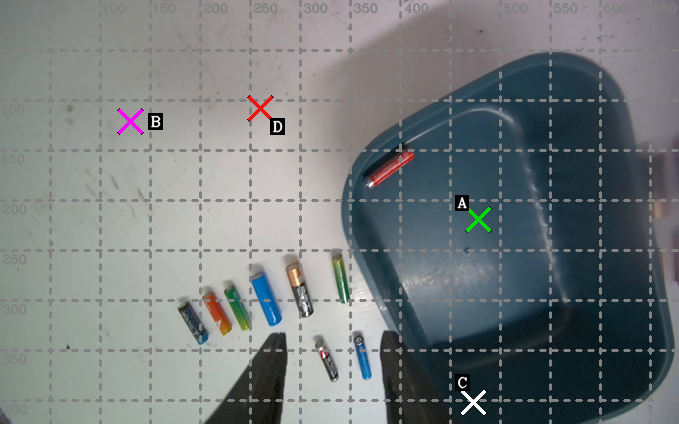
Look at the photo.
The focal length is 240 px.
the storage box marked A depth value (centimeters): 20.6
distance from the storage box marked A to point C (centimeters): 14.9
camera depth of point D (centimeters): 19.5
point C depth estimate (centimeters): 20.6
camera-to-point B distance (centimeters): 20.2
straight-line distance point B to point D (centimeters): 11.4
